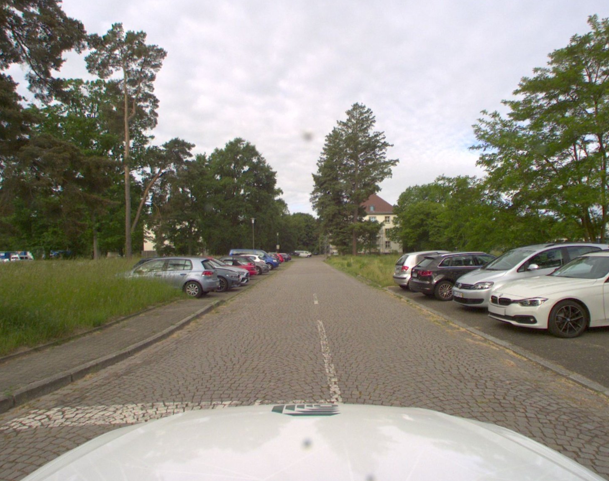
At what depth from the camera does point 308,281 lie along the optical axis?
21429 mm

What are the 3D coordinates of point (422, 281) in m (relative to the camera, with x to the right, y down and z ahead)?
(3.63, 1.25, 12.59)

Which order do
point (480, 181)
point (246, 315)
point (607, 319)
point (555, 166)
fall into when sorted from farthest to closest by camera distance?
point (480, 181), point (555, 166), point (246, 315), point (607, 319)

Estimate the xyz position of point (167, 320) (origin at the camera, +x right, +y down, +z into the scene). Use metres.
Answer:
(-3.19, 1.83, 9.29)

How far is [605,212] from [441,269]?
9.72m

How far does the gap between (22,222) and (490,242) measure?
3250 inches

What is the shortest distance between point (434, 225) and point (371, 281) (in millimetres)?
60648

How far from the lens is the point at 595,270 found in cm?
856

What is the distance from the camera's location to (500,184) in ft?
55.8

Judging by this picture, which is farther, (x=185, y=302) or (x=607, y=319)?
(x=185, y=302)

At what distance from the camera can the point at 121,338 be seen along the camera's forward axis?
735 centimetres

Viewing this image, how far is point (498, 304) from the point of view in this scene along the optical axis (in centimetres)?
778

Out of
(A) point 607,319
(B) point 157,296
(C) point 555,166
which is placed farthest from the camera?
(C) point 555,166

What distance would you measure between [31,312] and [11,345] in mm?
995

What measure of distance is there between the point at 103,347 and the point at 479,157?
55.0ft

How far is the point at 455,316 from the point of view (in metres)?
9.88

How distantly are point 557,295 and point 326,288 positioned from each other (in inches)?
439

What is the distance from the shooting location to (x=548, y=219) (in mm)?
16061

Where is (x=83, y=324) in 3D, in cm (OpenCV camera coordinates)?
(-434, 162, 785)

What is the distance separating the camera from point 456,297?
10.2m

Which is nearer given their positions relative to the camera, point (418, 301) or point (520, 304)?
point (520, 304)

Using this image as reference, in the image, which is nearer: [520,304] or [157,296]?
[520,304]

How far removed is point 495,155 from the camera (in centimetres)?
1778
